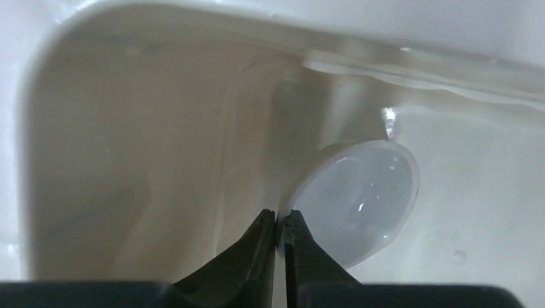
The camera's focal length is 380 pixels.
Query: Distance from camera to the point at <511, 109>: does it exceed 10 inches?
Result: No
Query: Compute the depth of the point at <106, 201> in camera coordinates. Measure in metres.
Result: 0.086 metres
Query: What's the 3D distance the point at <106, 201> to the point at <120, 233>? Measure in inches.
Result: 0.5 inches
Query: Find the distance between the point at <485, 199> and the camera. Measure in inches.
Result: 7.5 inches
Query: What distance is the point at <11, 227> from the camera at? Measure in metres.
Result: 0.064 metres
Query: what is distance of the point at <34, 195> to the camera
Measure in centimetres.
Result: 6.5 centimetres
